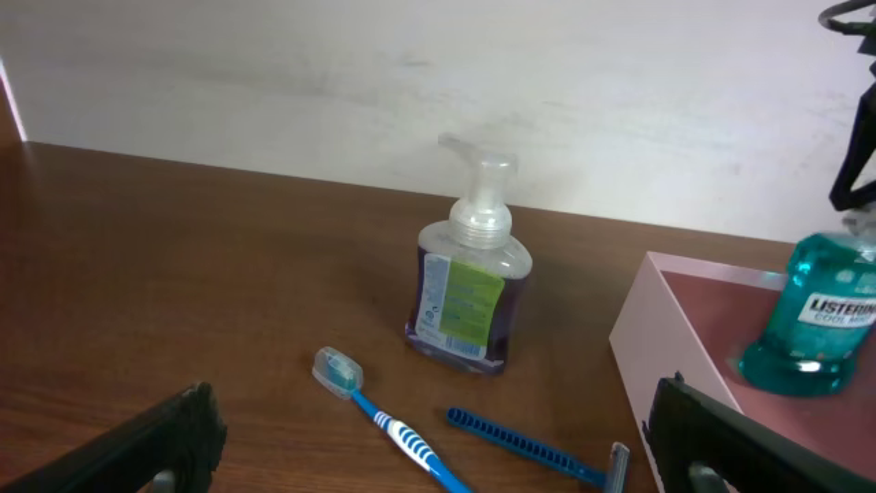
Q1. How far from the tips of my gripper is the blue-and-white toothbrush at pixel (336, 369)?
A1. 0.22 metres

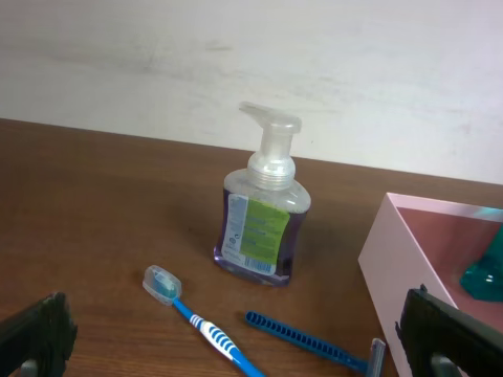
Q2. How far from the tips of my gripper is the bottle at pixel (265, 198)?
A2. 0.20 metres

